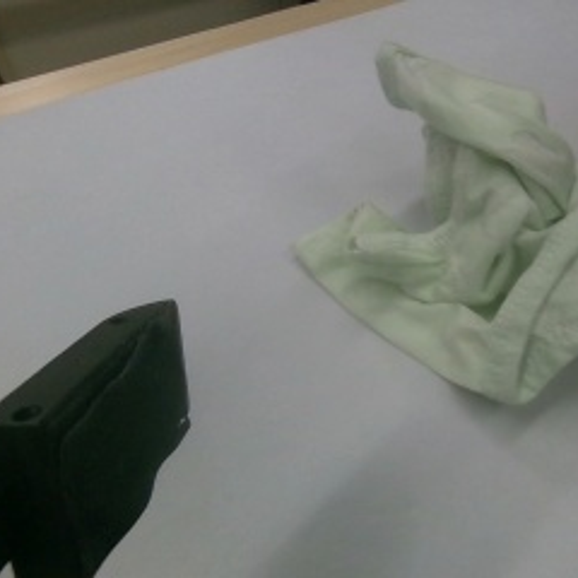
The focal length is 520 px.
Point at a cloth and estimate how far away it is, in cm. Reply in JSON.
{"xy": [492, 278], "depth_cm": 18.2}
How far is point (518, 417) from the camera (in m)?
0.167
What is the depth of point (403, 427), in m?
0.165
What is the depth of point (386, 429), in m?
0.164
